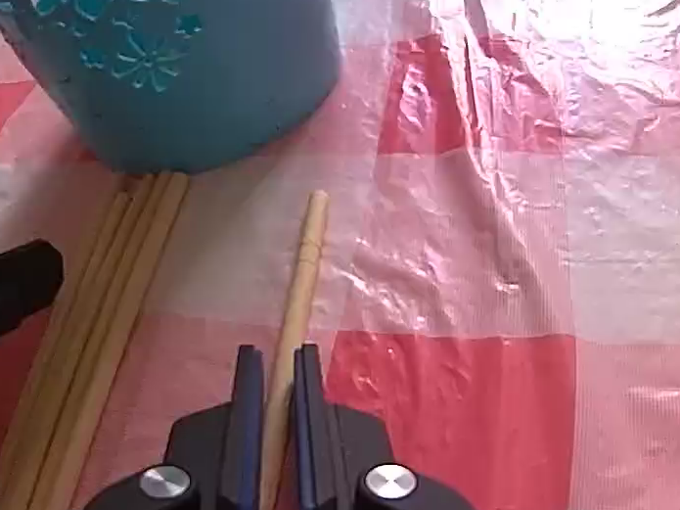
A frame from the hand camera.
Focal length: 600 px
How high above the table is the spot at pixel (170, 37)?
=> 1.9 in.
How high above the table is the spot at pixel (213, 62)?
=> 1.4 in.
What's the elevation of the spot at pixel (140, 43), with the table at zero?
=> 1.9 in.
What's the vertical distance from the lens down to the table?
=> 4.7 in.
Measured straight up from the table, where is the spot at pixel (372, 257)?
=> 0.0 in.
